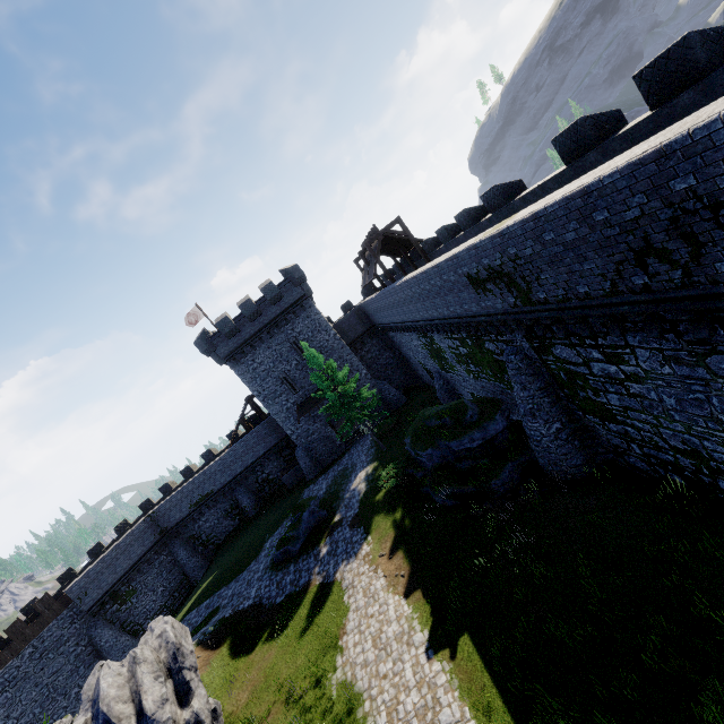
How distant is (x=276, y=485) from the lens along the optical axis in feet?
128

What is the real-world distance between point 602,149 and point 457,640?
52.5 feet

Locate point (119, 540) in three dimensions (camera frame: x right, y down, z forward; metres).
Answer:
(-23.44, 17.21, 34.97)

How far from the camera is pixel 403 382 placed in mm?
39438

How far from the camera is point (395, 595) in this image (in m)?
15.8

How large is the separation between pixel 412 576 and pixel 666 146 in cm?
1685

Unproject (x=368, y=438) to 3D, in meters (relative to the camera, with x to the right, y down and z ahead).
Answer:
(0.59, 7.21, 34.19)

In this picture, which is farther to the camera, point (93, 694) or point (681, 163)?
point (93, 694)

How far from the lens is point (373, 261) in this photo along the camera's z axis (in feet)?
83.1

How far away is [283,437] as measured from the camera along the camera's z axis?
38188mm

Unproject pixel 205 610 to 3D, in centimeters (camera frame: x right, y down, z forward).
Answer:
(-1127, 1787, 2605)

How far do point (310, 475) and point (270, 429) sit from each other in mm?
6728

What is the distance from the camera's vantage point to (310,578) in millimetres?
20875

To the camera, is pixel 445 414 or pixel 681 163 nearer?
pixel 681 163

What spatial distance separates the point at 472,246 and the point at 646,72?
530 cm

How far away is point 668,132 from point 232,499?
41.9 meters

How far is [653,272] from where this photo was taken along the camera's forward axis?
6.66 metres

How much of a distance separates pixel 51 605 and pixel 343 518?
27.8m

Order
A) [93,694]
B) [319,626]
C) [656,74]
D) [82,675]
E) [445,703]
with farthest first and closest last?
[82,675], [319,626], [93,694], [445,703], [656,74]

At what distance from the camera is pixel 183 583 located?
37.2 metres

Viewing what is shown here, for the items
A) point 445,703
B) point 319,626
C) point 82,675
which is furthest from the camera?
point 82,675

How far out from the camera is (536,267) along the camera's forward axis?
936cm
